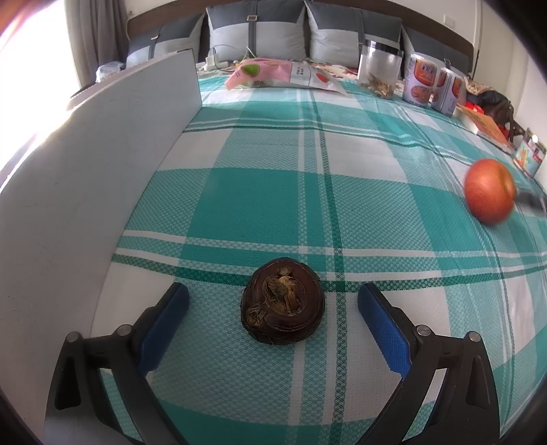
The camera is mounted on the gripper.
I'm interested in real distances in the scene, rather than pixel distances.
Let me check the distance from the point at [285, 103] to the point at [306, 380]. about 0.305 m
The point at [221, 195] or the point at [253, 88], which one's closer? the point at [221, 195]
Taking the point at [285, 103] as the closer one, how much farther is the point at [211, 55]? about 0.500 m
